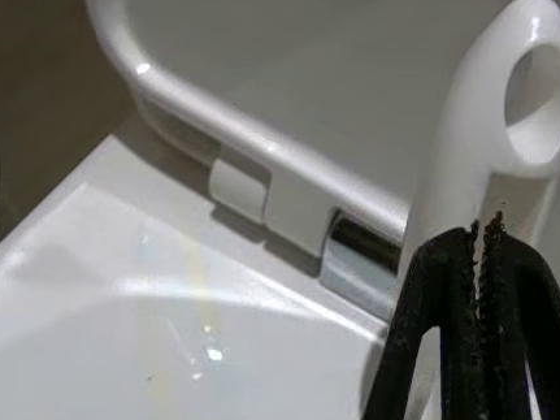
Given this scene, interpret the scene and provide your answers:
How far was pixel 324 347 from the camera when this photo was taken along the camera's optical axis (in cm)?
24.7

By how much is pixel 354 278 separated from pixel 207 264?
0.046m

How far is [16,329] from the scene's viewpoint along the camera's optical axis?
24.8 cm

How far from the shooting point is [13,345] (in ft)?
0.803

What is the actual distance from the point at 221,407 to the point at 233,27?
0.336 ft

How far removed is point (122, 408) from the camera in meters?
0.234

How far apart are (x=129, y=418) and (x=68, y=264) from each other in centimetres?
5.4

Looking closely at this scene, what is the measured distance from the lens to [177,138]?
0.268 metres

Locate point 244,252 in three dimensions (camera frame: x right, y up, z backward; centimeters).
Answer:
(-1.0, -1.4, -26.5)

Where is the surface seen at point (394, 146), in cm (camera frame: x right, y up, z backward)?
(3.0, 1.6, -21.5)

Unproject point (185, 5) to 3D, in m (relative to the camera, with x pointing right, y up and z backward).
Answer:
(-0.024, 0.053, -0.231)

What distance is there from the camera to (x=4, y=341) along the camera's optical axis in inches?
9.67

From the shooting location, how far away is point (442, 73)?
0.636 ft

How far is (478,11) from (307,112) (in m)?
0.060

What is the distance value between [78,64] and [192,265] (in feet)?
1.661

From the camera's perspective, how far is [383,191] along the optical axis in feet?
0.737

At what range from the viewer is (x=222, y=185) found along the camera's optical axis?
10.17 inches
